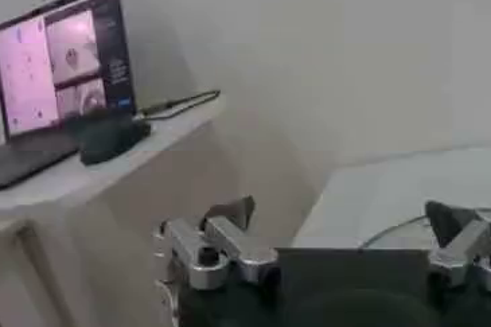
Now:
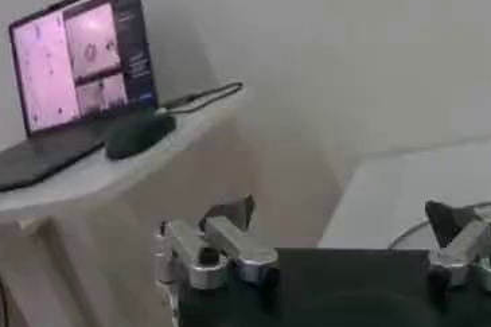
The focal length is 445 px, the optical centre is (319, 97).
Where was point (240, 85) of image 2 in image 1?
[217, 92]
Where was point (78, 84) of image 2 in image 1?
[58, 88]
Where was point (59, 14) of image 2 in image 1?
[41, 19]
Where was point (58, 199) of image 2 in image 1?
[37, 201]
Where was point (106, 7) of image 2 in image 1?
[88, 14]
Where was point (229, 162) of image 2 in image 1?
[208, 166]
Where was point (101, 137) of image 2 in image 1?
[80, 141]
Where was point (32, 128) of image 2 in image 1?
[12, 131]
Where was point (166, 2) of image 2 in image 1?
[148, 8]
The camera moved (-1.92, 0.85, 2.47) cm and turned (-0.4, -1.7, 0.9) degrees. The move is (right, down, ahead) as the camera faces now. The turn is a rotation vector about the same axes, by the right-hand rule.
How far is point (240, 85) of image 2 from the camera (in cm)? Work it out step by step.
In image 1: (217, 92)
Lens distortion: small
Corrected for the turn = (217, 92) rotated by (0.4, 1.7, -0.9) degrees = (231, 90)
Parallax in x = 231 - 240 = -9 px, too small to triangulate
Depth by eye ≈ 77.2 cm
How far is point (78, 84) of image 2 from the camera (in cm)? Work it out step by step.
In image 1: (58, 88)
Lens distortion: small
Corrected for the turn = (58, 88) rotated by (0.4, 1.7, -0.9) degrees = (75, 89)
Parallax in y = 89 - 84 = 5 px, too small to triangulate
Depth by eye ≈ 84.0 cm
